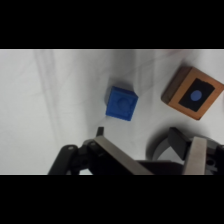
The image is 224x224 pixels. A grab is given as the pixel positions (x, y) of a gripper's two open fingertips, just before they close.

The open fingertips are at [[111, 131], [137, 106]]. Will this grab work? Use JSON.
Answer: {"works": false, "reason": "slips"}

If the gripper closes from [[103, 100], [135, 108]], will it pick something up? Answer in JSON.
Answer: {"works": true}

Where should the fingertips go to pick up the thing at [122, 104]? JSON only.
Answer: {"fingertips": [[103, 98], [136, 107]]}

